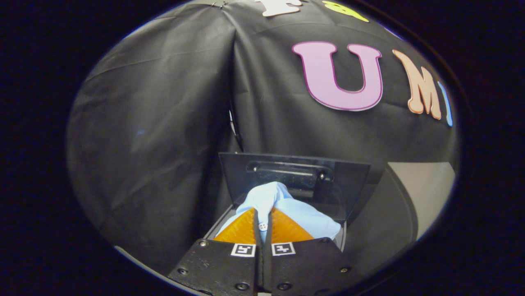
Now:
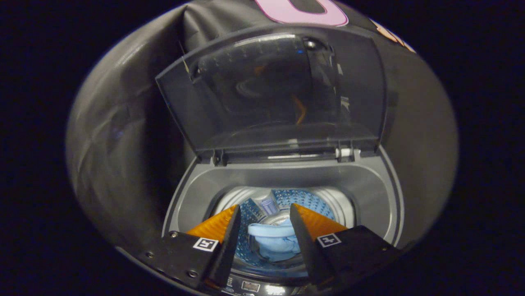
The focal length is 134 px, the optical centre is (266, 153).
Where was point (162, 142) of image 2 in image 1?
[206, 186]
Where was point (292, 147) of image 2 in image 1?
hidden
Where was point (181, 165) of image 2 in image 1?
[214, 203]
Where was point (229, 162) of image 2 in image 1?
hidden
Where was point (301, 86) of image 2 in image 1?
[309, 190]
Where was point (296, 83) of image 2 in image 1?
[307, 188]
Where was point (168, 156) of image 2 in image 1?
[207, 196]
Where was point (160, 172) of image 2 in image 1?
[199, 206]
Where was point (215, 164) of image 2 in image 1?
hidden
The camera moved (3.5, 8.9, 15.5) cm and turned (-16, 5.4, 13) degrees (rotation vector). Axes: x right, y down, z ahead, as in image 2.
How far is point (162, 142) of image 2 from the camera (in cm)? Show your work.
Same point in image 1: (206, 186)
Lens distortion: too large to triangulate
Estimated depth ≈ 25.7 cm
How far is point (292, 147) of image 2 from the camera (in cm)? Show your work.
Same point in image 1: hidden, so can't triangulate
Estimated depth ≈ 21.4 cm
